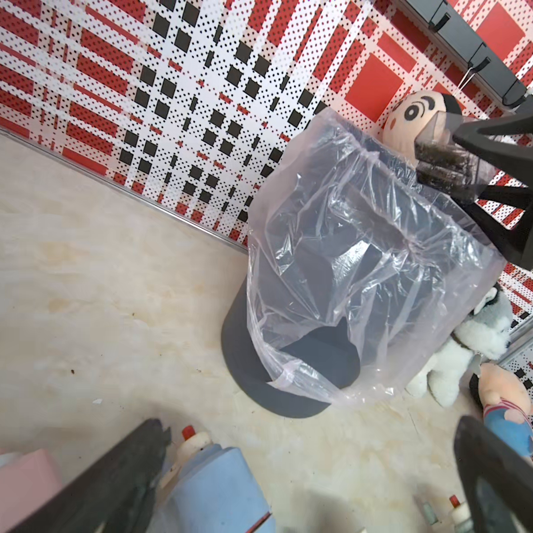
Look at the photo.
**Question:** Is the tray at [442, 152] sitting left or right of the fingertips?
**Answer:** My answer: right.

**Question:** What distance separates the tray at [442, 152] from the camera? (in millimetres)
**Answer:** The tray at [442, 152] sits about 249 mm away.

